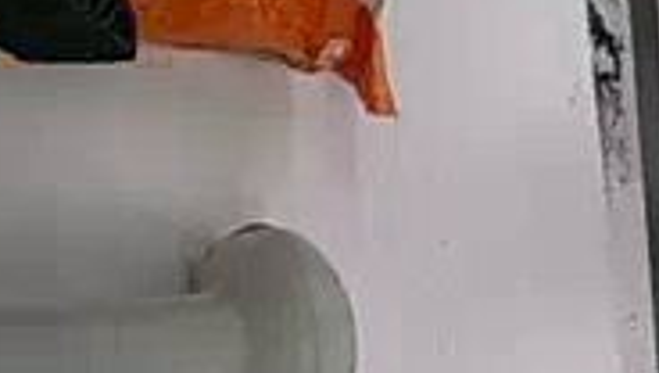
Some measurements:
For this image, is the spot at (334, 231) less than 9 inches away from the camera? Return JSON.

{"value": false}

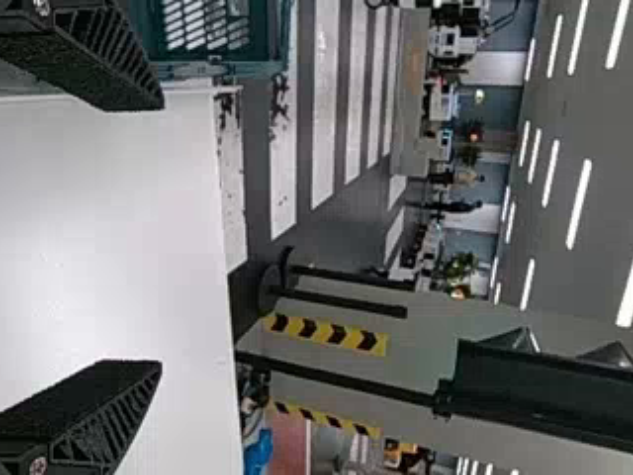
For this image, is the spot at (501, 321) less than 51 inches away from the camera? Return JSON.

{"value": false}

